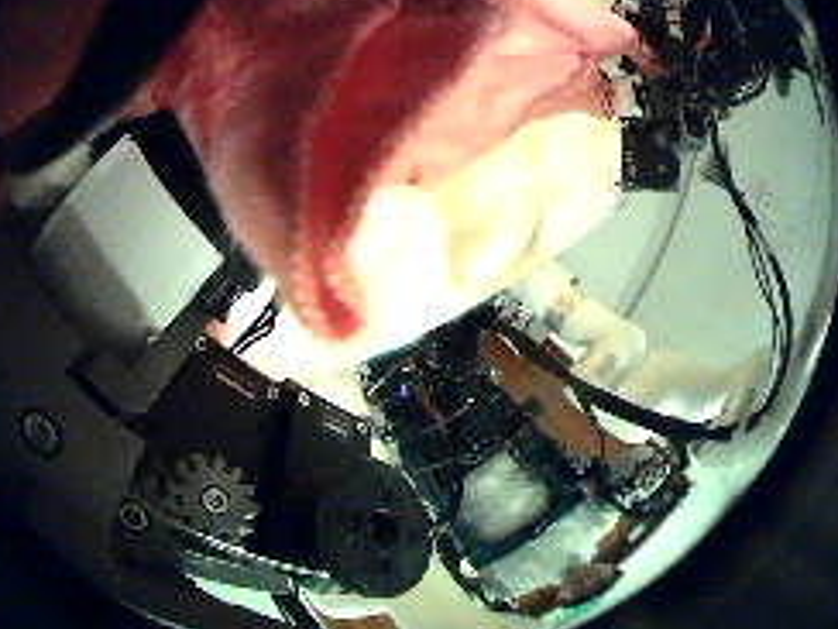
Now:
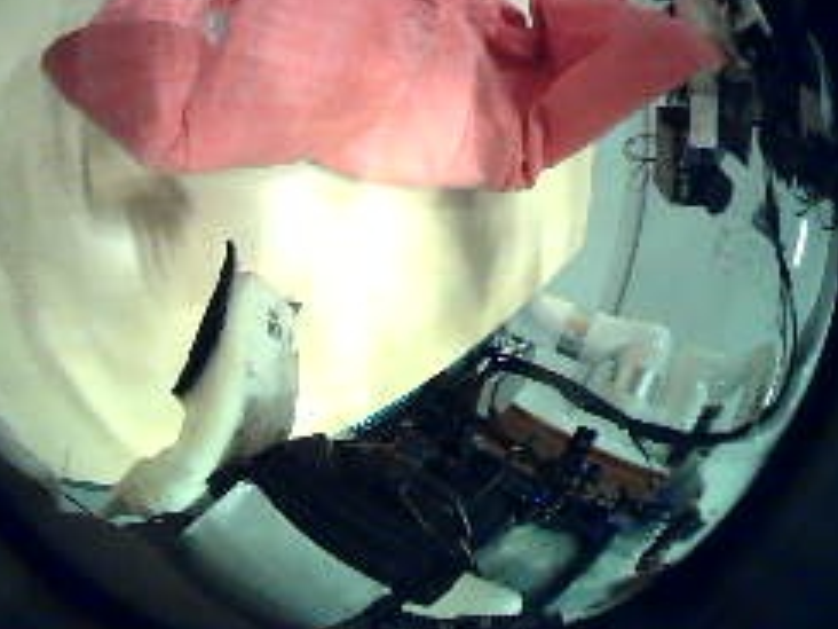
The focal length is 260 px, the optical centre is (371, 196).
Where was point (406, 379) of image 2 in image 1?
[397, 336]
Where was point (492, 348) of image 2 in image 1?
[496, 307]
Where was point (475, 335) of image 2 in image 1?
[461, 306]
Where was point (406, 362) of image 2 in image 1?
[395, 326]
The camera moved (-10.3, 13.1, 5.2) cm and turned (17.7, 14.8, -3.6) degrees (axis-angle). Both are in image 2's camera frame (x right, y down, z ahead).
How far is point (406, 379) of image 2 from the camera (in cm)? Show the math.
In image 1: (397, 336)
Lens distortion: too large to triangulate
Estimated depth ≈ 24.3 cm
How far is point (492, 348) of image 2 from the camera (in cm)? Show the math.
In image 1: (496, 307)
Lens distortion: too large to triangulate
Estimated depth ≈ 43.1 cm
